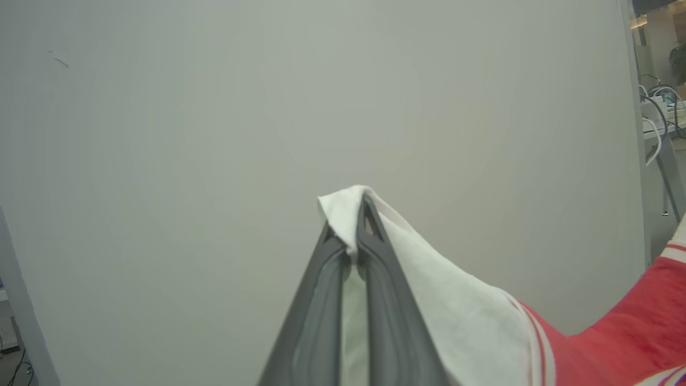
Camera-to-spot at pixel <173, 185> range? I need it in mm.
Roughly 383 millimetres
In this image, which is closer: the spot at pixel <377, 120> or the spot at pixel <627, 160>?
The spot at pixel <377, 120>
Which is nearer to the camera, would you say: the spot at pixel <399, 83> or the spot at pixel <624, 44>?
The spot at pixel <399, 83>
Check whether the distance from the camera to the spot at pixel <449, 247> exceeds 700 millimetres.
No
